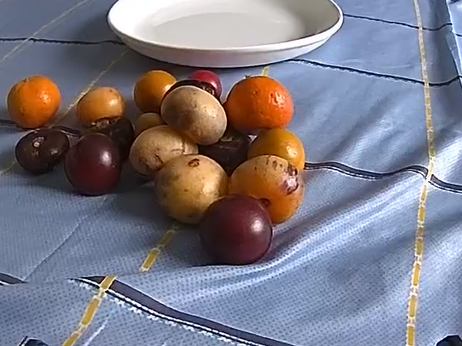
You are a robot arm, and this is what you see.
If the white oval plate at pixel <204, 20> had to go to where the dark purple fruit at pixel <234, 230> is, what would the move be in the camera's left/right, up/down and forward/back directions? Give it in inches. Count right and up and forward as positive. Answer: [1.7, -9.3, -10.6]
Hey, can you tell me if the dark purple fruit at pixel <234, 230> is wider than 0.9 in? Answer: yes
